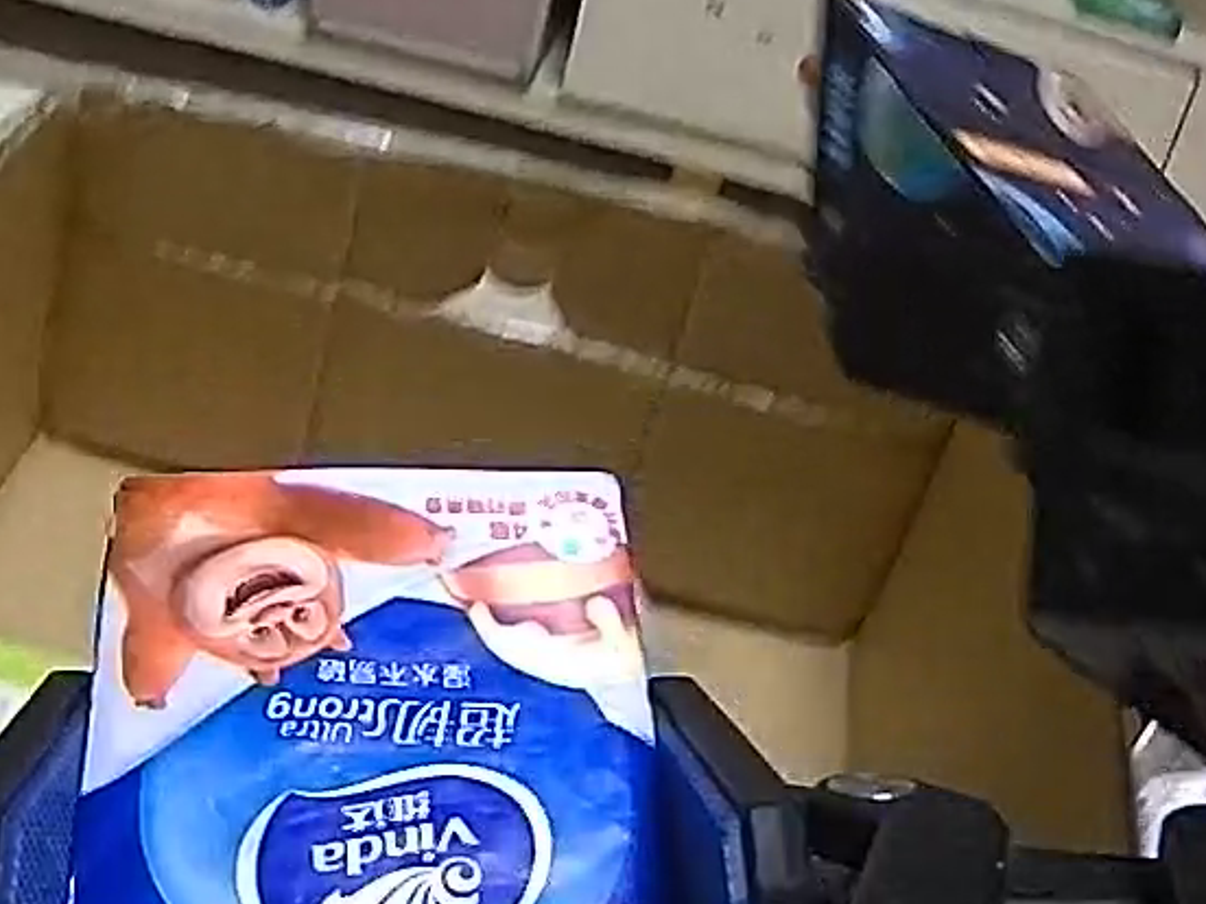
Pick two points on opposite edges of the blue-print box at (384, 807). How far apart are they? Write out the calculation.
Physical size ≈ 4.4 cm
Edges: (79, 807), (649, 807)
Size in the image = 649 - 79 = 570 px
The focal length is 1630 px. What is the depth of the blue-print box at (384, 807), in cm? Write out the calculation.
Depth = focal length × physical size / size in the image = 1630 × 4.4 / 570 = 12.6 cm
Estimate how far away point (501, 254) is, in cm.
33.9
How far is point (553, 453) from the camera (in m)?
0.352
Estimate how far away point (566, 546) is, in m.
0.138
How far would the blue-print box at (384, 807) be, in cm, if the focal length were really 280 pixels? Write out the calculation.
Depth = focal length × physical size / size in the image = 280 × 4.4 / 570 = 2.2 cm
